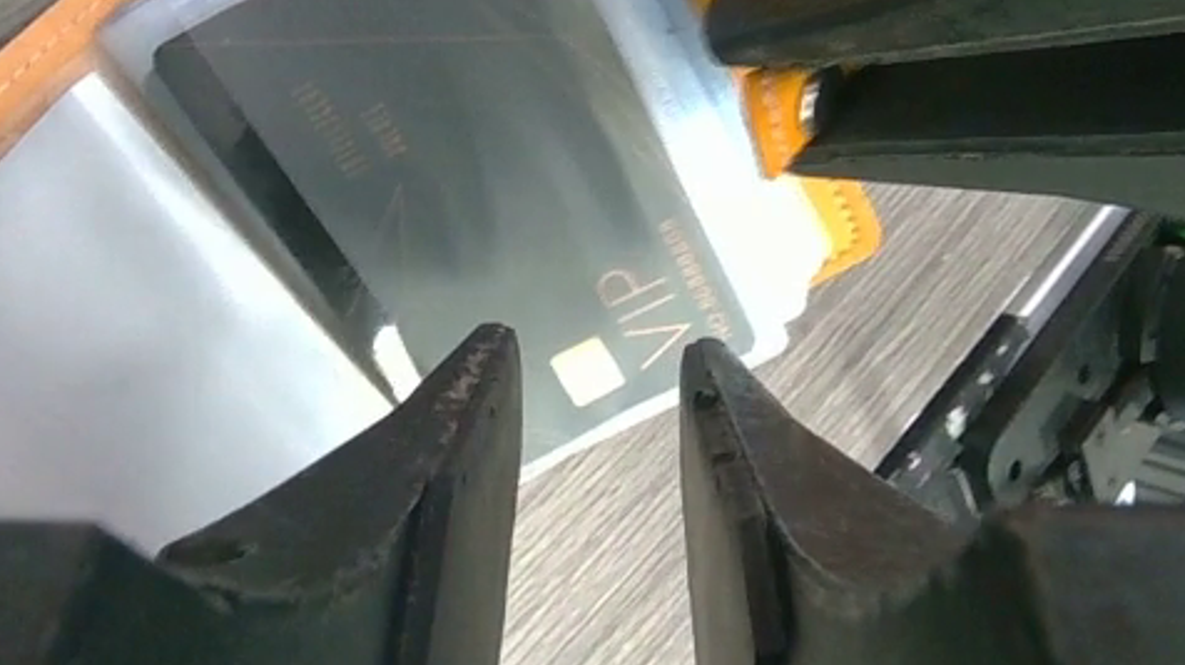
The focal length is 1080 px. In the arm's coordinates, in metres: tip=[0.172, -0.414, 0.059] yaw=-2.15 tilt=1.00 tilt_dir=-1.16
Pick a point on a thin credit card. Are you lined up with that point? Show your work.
Thin credit card: at (416, 68)
Where the gripper would land, going straight down: (541, 339)
Gap right in the picture ≈ -0.022 m
Gap up in the picture ≈ 0.038 m
Picture right, in the arm's axes = (cos(yaw), sin(yaw)) = (cos(-2.15), sin(-2.15)) = (-0.547, -0.837)
Picture up, in the arm's axes = (-sin(yaw), cos(yaw)) = (0.837, -0.547)
Move = gap right * picture right + gap up * picture up = -0.022 * (-0.547, -0.837) + 0.038 * (0.837, -0.547) = (0.044, -0.002) m
New position = tip + move = (0.172, -0.414) + (0.044, -0.002) = (0.216, -0.416) m
Length of the move = sqrt(0.044^2 + (-0.002)^2) = 0.044 m
Lined up (within 0.02 m)? 0.044 >= 0.02, so no
